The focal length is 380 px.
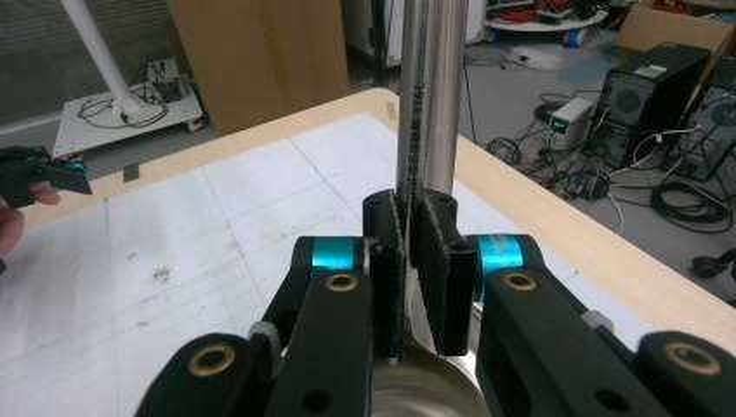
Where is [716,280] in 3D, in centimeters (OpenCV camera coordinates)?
(98.9, 20.6, 106.4)

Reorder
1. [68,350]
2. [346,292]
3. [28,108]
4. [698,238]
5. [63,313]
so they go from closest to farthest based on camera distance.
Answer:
[346,292] < [68,350] < [63,313] < [698,238] < [28,108]

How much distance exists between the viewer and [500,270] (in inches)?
2.82

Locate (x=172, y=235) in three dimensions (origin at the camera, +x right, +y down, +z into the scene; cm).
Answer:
(-21.7, 3.1, 41.9)

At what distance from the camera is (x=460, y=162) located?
49.8 cm

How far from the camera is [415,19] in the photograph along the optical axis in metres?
0.088

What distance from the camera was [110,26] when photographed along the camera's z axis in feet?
6.665

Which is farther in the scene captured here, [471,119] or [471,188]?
[471,119]

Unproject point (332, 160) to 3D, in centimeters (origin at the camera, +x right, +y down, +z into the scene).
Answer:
(-4.7, -6.3, 50.4)

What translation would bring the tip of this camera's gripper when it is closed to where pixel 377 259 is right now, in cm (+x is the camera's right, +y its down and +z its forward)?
(-0.7, 0.4, -3.2)

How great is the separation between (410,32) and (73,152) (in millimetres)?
2115

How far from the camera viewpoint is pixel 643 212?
130.1cm

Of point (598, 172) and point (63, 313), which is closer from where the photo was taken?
point (63, 313)

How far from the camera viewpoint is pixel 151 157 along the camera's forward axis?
1761 mm

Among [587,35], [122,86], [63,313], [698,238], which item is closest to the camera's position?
[63,313]

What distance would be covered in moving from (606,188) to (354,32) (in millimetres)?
1612

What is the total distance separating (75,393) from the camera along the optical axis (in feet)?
0.954

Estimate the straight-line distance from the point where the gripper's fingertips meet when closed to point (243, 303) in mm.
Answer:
271

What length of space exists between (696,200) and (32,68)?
310.7cm

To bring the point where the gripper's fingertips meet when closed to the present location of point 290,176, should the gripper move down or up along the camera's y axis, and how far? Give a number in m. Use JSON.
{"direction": "up", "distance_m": 0.047}

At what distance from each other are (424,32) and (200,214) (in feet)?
1.353

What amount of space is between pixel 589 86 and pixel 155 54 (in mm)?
2455

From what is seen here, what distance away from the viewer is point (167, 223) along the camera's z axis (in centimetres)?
43.4

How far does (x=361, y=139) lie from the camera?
0.539 metres

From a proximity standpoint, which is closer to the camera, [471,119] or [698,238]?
[698,238]

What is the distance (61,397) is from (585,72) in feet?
8.403

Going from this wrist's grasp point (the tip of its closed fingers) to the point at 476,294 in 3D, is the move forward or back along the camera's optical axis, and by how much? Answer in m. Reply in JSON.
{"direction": "back", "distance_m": 0.030}
